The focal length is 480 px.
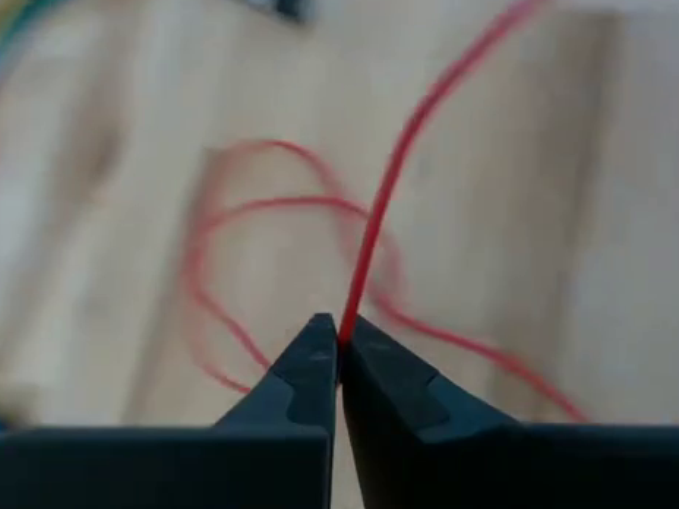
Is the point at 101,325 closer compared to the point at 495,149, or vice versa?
the point at 495,149

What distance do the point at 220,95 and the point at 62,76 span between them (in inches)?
3.94

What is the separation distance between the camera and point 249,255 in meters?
0.192

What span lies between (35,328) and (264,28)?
17.5 centimetres

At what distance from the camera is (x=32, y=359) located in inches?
8.14

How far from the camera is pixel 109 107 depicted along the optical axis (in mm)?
228

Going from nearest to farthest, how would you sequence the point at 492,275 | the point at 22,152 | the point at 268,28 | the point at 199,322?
the point at 492,275, the point at 199,322, the point at 268,28, the point at 22,152

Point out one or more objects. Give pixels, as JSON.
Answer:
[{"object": "red wire", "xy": [351, 306]}]

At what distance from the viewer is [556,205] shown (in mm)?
168

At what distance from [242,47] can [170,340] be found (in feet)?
0.445

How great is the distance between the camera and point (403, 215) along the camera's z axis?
18.0cm

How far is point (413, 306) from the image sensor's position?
0.172 metres

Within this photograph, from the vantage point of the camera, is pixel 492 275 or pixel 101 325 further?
pixel 101 325

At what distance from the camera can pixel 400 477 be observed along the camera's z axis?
0.211ft

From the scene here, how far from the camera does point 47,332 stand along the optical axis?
8.19 inches

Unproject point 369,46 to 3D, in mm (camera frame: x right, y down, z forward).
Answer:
(12, -87, 199)

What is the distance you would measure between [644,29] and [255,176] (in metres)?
0.151

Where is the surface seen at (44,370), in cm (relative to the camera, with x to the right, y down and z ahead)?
(-13.4, 5.3, 20.4)
